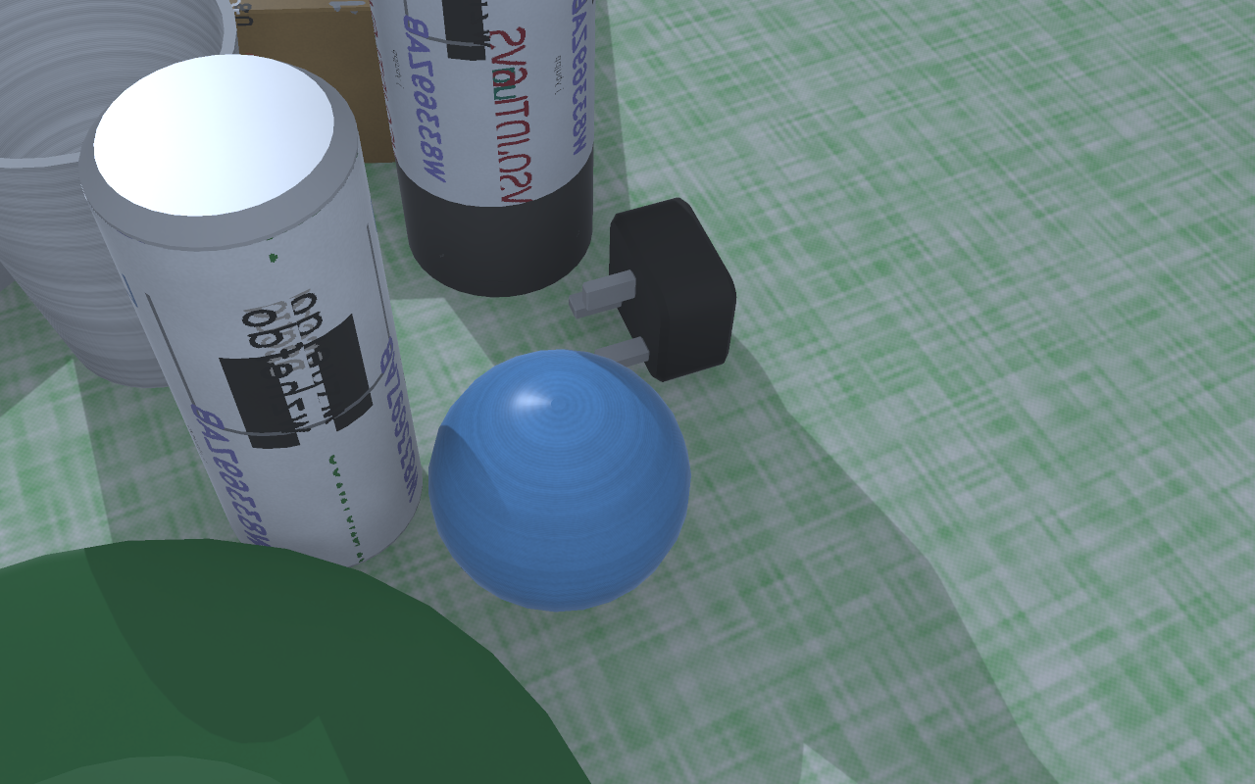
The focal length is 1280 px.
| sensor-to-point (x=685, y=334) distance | 359 millimetres |
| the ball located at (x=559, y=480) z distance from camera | 288 millimetres |
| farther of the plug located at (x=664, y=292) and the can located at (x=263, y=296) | the plug |
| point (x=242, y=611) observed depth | 314 millimetres |
